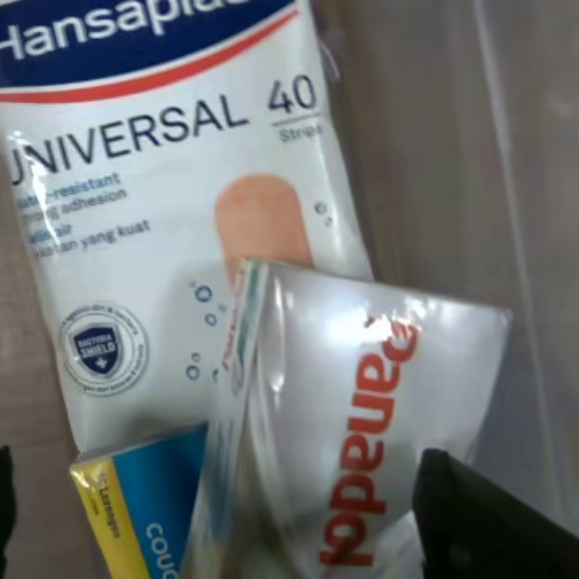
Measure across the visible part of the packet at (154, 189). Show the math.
Real size ≈ 7.3 cm
Edges: (25, 229), (336, 135)
Apparent size = √((336 − 25)² + (229 − 135)²) = 325 px
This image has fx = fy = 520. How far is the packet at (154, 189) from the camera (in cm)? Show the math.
Distance from the camera = focal length × real size ÷ apparent size = 520 × 7.3 ÷ 325 = 11.7 cm
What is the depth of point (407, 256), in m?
0.16
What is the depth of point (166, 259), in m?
0.12
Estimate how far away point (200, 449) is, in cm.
12.2
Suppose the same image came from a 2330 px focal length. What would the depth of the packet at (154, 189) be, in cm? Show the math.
Distance from the camera = focal length × real size ÷ apparent size = 2330 × 7.3 ÷ 325 = 52.3 cm
